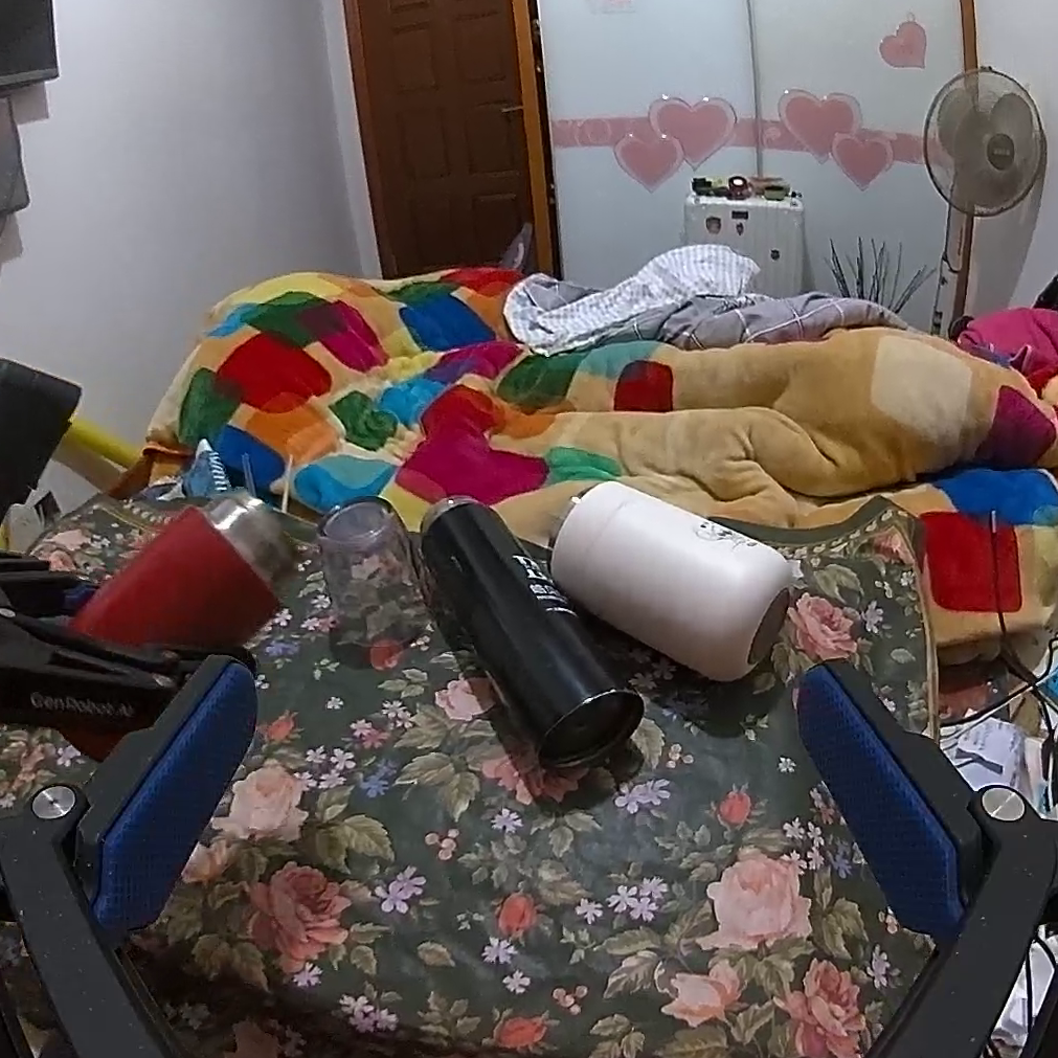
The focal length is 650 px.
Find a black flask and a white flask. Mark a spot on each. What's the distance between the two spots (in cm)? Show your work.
Black flask: pixel (532, 630), depth ≈ 34.8 cm
White flask: pixel (668, 578), depth ≈ 35.3 cm
Offset across the image ≈ 8.1 cm
Depth offset = 35.3 − 34.8 = 0.5 cm
Straight-line distance = √(offset across the image² + depth offset²) = √(8.1² + 0.5²) = 8.1 cm
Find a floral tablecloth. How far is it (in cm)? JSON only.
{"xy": [500, 851], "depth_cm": 29.9}
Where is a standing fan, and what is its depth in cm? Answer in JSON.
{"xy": [984, 143], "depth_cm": 120.3}
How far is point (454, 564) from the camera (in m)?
0.41
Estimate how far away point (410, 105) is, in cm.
254.5
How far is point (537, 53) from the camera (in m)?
1.82
